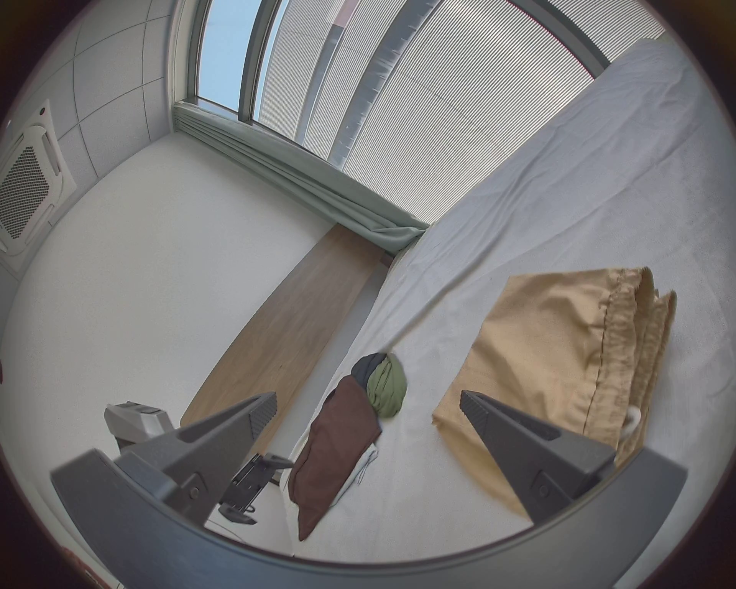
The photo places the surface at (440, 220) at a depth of 98 centimetres.
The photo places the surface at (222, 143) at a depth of 108 centimetres.
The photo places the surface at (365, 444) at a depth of 36 centimetres.
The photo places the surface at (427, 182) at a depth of 98 centimetres.
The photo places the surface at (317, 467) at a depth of 38 centimetres.
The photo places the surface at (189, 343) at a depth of 72 centimetres.
